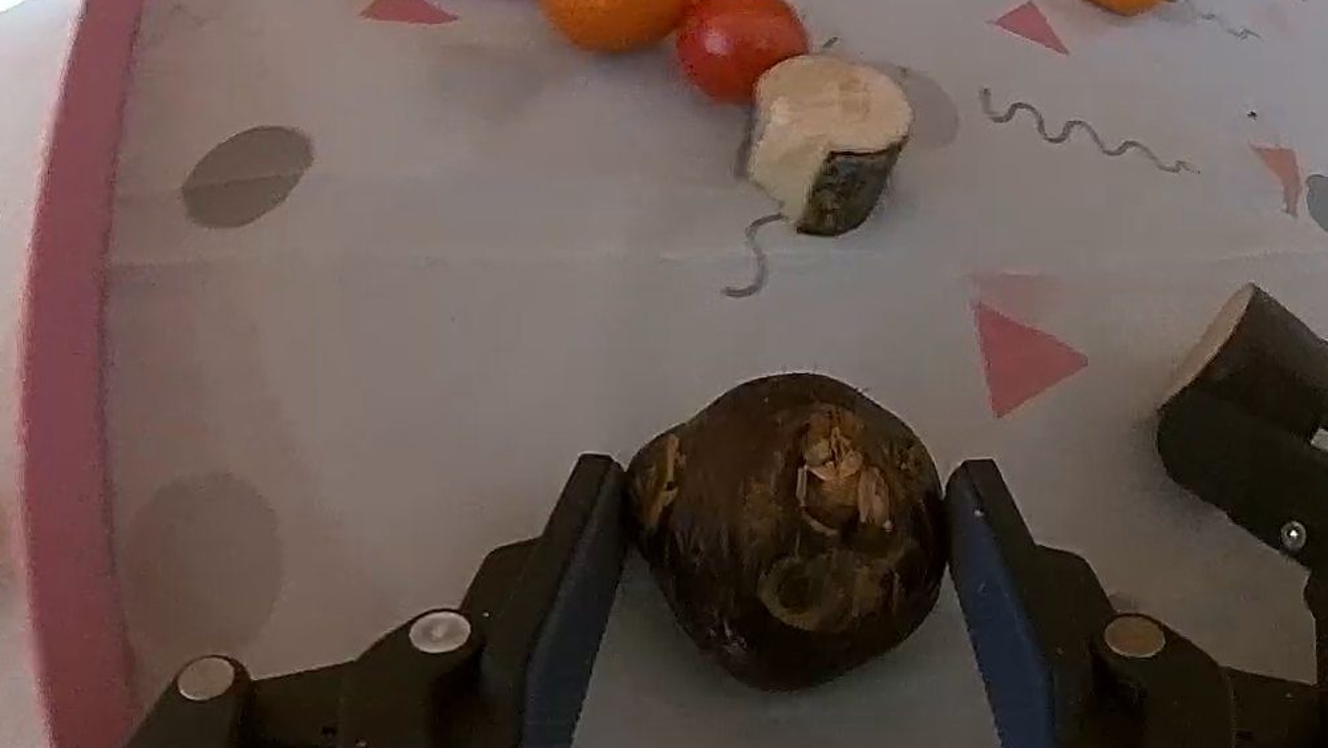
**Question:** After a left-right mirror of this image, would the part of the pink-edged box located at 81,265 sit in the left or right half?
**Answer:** Right.

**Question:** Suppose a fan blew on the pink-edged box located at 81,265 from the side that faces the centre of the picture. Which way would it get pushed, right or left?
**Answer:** Left.

